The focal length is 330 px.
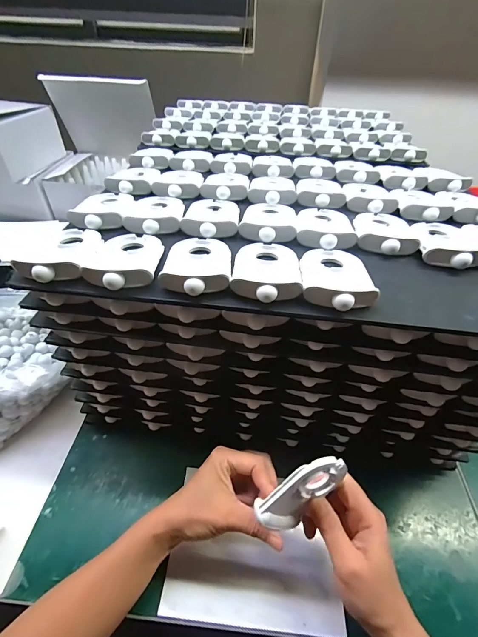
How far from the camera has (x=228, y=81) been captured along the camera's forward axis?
1.414m

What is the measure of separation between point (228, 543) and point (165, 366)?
0.198m

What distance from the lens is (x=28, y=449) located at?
16.72 inches

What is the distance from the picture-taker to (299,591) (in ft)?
1.065

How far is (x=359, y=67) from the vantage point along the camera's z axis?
3.900 ft

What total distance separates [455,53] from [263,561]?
1550mm

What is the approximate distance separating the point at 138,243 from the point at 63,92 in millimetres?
641

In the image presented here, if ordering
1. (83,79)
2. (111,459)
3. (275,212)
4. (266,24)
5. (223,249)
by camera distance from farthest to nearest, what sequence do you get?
(266,24) → (83,79) → (111,459) → (275,212) → (223,249)

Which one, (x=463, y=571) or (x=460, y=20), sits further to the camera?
(x=460, y=20)

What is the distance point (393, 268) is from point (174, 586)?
37.6 cm

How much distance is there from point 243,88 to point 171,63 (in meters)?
0.316

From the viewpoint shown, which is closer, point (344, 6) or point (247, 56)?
point (344, 6)

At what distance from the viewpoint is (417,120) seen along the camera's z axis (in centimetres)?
127.2

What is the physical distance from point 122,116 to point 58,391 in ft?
2.020

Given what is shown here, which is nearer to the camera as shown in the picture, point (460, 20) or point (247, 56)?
point (460, 20)

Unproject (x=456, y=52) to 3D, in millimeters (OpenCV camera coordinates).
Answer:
(733, -898, 1103)

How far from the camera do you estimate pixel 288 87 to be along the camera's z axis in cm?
139.6

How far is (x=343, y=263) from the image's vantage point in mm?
299

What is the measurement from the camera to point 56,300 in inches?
11.29

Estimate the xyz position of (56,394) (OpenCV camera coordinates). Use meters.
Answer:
(-0.250, 0.104, 0.449)

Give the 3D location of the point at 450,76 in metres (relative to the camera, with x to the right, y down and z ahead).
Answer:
(0.742, -0.849, 1.150)

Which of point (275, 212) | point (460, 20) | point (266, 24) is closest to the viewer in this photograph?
point (275, 212)

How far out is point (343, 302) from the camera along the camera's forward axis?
9.83 inches
